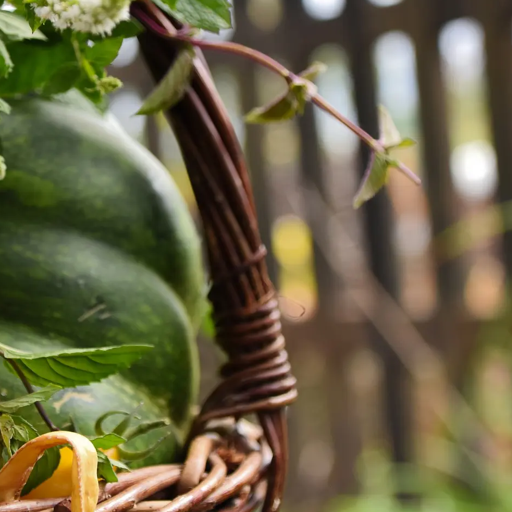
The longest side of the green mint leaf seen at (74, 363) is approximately 4.9 cm.
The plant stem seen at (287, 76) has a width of 0.3 cm.
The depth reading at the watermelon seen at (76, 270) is 54.3 cm.
